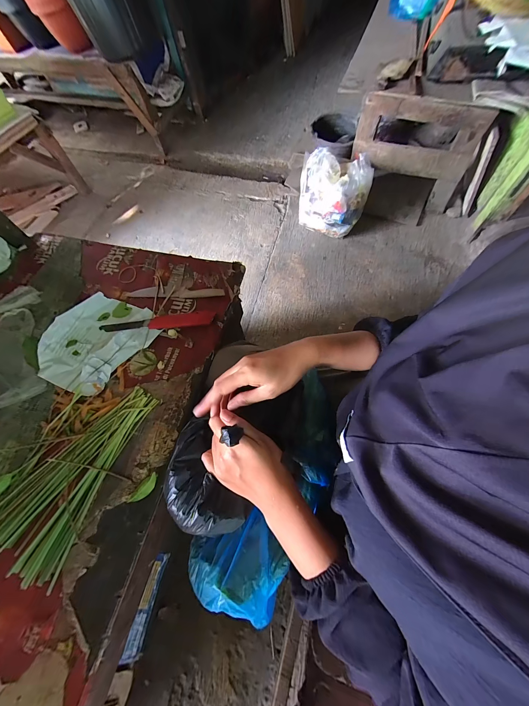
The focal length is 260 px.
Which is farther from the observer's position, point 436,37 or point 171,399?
point 436,37

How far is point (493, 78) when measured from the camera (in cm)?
94.6

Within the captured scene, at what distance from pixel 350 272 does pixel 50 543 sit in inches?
55.79

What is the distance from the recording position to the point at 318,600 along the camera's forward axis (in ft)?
0.90

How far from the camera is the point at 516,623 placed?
130 mm

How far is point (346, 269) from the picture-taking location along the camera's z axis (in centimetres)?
137.2

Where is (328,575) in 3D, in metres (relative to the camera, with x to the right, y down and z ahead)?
(0.070, 0.244, 0.286)

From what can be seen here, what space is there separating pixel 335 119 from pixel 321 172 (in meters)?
0.52

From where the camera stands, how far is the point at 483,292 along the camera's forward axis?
0.705 ft

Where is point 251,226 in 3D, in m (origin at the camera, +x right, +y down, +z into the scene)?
(-0.075, -0.748, 1.546)

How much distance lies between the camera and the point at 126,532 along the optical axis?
16.05 inches

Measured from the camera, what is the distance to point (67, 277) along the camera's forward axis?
0.62m

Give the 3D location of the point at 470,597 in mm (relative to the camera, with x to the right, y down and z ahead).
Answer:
(115, 136, 146)

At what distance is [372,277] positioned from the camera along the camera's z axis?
1327mm

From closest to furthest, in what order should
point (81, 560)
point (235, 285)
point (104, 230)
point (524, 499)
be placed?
point (524, 499) < point (81, 560) < point (235, 285) < point (104, 230)

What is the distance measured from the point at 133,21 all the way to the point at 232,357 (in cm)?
202.9

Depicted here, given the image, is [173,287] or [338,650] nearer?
[338,650]

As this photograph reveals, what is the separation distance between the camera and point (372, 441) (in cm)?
25.1

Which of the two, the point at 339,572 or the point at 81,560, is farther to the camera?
the point at 81,560

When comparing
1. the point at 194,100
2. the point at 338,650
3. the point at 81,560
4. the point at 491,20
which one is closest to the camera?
the point at 338,650

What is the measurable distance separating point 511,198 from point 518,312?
4.427 ft

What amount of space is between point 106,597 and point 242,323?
1069mm

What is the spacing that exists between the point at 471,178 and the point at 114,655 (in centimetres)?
196.8
